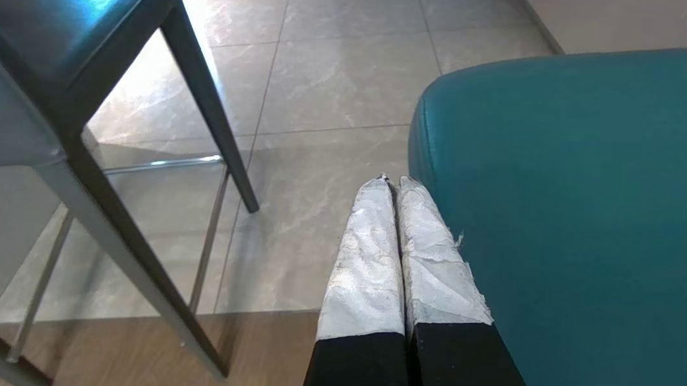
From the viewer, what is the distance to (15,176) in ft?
3.37

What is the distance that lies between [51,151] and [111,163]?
37.50 inches

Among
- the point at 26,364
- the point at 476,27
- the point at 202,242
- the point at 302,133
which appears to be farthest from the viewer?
the point at 476,27

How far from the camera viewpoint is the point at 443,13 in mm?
1766

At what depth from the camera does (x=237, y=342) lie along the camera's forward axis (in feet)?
2.73

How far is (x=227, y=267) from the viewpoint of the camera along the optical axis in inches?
37.91

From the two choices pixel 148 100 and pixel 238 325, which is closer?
pixel 238 325

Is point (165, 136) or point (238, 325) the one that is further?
point (165, 136)

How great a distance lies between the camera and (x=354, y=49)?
1.63 metres

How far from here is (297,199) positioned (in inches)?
43.06

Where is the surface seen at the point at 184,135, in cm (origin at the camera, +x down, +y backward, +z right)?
(-18.2, -134.7, -50.8)

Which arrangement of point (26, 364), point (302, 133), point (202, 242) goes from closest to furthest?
point (26, 364), point (202, 242), point (302, 133)

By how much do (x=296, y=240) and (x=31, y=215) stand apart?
68.9 centimetres

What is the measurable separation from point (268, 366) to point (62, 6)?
66.9cm

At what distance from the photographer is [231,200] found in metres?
1.12

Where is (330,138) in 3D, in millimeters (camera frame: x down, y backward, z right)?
(-163, -1257, -40)

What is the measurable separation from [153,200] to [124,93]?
643 mm

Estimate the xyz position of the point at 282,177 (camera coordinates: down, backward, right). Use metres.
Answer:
(-0.042, -1.160, -0.169)

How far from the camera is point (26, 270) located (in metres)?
1.01

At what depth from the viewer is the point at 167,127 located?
4.539ft

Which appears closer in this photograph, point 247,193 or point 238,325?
point 238,325

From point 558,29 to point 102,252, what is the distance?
147.8 cm

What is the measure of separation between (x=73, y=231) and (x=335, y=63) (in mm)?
1009
